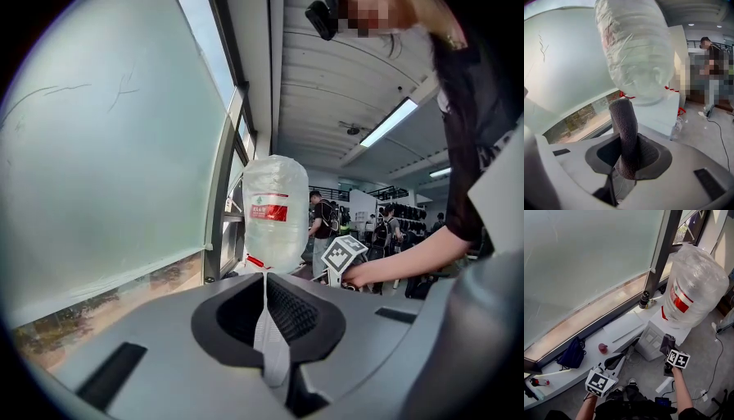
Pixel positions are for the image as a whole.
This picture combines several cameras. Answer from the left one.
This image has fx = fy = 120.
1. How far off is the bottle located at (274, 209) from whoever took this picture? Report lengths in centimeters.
About 44.8 centimeters.
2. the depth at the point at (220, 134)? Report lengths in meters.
About 0.974 meters.
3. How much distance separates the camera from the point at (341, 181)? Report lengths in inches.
About 155.9 inches.
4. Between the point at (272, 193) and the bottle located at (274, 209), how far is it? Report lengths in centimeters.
About 5.9 centimeters.
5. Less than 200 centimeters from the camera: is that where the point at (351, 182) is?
No.
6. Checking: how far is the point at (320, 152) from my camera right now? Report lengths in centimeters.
About 287.9 centimeters.
